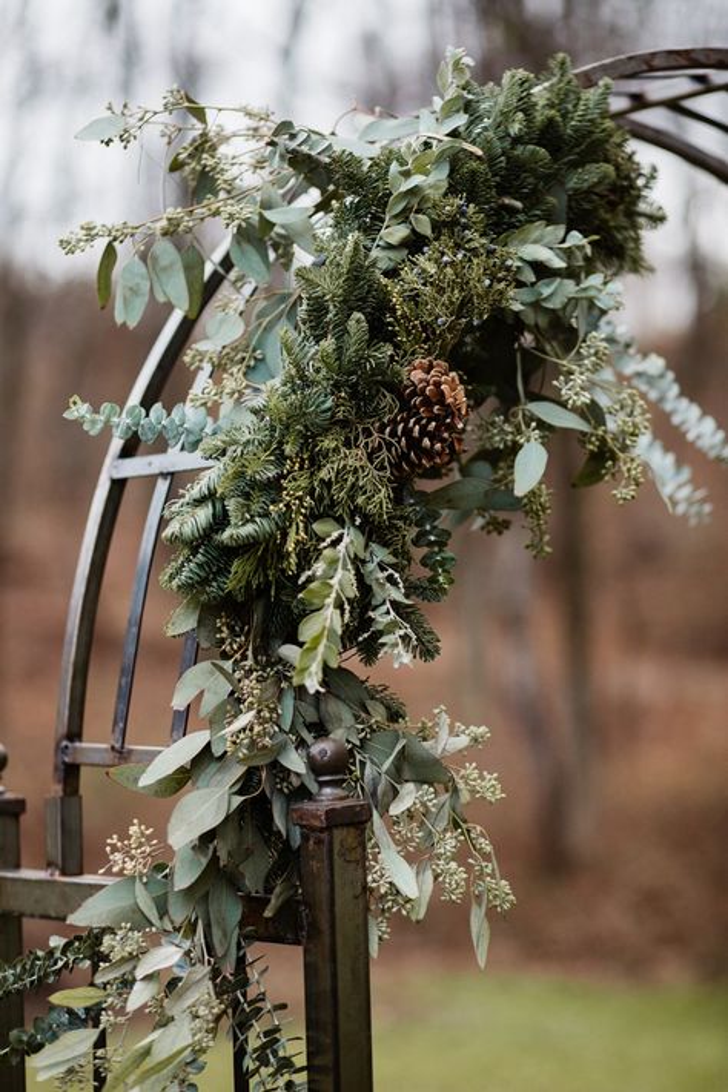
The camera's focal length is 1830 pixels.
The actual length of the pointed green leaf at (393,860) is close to 0.07 m.
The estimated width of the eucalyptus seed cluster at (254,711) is 0.04 m.
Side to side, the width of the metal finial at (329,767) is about 0.03 m.
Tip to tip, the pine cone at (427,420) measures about 0.09 m.
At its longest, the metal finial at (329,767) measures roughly 0.05 m.
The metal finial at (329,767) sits 1.37 m from the camera.
